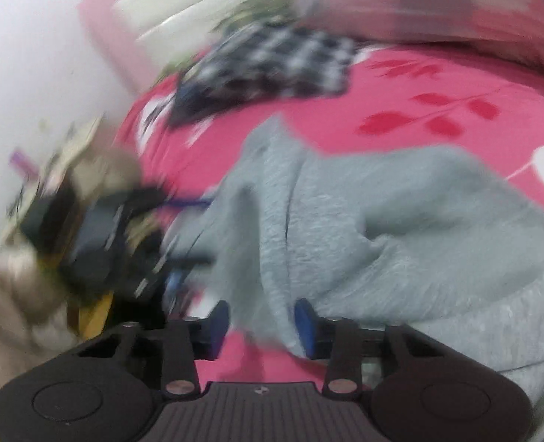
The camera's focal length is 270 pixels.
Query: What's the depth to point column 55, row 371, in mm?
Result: It's 47 millimetres away.
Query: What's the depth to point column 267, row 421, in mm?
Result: It's 45 millimetres away.
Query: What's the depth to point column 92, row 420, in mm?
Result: It's 37 millimetres away.
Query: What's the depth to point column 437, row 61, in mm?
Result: It's 386 millimetres away.
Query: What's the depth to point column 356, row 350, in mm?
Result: It's 72 millimetres away.
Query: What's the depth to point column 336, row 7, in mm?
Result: It's 467 millimetres away.
